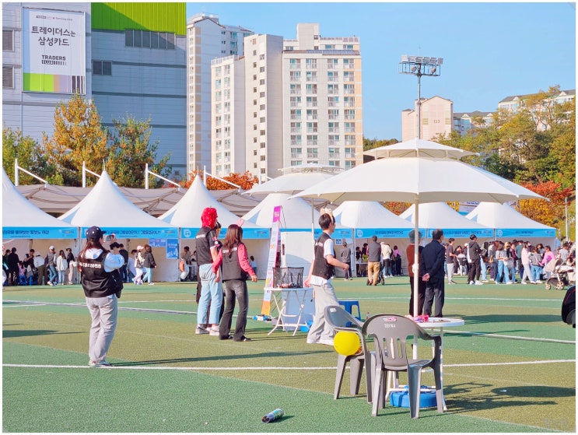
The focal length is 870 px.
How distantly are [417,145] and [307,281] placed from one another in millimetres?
3222

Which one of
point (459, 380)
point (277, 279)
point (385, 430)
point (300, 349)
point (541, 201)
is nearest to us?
point (385, 430)

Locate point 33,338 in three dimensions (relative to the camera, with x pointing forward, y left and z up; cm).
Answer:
(1379, 406, -192)

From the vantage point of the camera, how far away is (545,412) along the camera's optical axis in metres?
7.48

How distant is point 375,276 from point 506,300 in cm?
903

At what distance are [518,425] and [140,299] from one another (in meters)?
17.9

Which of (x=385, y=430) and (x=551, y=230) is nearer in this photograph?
(x=385, y=430)

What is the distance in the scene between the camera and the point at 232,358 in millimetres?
11211

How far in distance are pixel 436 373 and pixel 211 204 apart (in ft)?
97.7

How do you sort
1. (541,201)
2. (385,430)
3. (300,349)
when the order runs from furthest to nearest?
(541,201)
(300,349)
(385,430)

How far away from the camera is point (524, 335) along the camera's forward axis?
1402 cm

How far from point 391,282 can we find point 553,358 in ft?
74.9

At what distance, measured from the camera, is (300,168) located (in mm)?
20469

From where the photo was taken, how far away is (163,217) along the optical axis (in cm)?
3662

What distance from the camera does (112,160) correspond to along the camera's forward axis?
193ft

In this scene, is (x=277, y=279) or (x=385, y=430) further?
(x=277, y=279)

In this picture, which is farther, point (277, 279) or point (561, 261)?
point (561, 261)

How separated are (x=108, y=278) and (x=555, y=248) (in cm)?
3762

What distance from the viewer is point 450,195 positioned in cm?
1073

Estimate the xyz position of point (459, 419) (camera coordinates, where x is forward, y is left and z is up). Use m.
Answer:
(7.24, -1.42, -1.69)

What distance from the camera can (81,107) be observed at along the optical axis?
59.4 metres

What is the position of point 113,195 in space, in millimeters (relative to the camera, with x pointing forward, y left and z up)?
(35188, 7111, 885)

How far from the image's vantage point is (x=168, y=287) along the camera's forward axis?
31125mm
